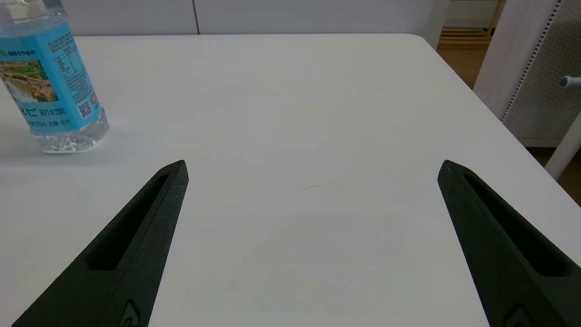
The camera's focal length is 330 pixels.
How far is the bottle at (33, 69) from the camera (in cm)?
29.4
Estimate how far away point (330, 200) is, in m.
0.303
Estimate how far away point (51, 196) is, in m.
0.316
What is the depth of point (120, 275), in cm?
8.1
